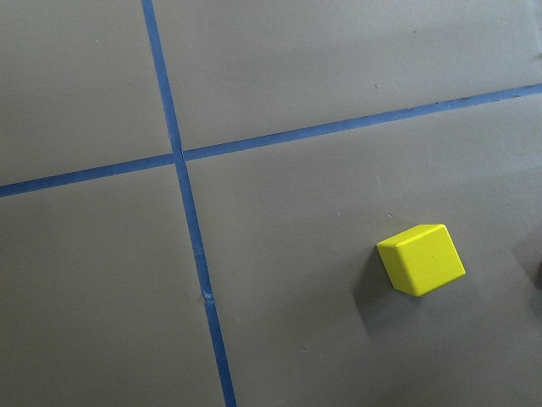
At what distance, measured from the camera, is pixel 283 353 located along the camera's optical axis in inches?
14.69

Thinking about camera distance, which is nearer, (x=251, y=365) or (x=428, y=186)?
(x=251, y=365)

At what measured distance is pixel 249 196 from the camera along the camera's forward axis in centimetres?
37.9

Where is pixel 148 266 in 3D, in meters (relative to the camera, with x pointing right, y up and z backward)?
(-0.113, -0.057, -0.363)

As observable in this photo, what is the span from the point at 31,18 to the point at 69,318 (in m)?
0.28

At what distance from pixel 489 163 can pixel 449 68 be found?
10.7 cm

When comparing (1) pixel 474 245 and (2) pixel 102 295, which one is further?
(1) pixel 474 245

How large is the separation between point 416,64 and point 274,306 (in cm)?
28.4

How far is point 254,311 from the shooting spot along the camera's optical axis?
373mm

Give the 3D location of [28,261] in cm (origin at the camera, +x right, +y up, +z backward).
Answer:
(-21.7, -5.1, -35.1)

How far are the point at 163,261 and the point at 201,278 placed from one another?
3.9cm

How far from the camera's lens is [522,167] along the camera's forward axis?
1.355 ft

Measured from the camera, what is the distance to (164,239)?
1.202ft

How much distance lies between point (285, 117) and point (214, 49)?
0.10 metres

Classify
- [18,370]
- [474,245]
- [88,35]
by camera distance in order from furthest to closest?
[474,245], [88,35], [18,370]

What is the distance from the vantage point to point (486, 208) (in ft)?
1.33

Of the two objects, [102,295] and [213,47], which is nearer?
[102,295]

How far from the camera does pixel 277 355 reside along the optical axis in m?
0.37

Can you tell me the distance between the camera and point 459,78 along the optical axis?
1.349ft

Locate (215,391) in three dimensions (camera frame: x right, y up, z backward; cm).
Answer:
(-5.1, -17.2, -36.3)

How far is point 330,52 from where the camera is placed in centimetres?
39.7

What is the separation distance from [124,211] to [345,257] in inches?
8.45

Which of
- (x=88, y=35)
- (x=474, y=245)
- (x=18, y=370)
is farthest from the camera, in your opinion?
(x=474, y=245)
